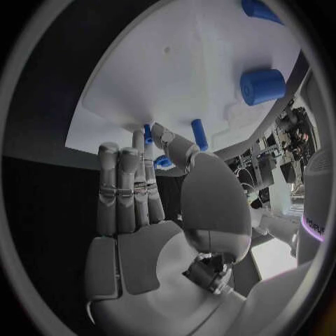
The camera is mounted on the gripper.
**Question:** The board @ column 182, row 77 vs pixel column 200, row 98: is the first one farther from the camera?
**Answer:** No.

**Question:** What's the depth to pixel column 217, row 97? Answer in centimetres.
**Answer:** 11 cm.

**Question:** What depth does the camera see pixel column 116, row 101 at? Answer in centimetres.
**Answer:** 8 cm.

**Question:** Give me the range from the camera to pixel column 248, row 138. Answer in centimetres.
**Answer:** 28 cm.

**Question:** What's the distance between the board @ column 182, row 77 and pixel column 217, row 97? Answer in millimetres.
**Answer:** 61 mm.

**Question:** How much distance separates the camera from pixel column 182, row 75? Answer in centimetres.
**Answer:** 7 cm.

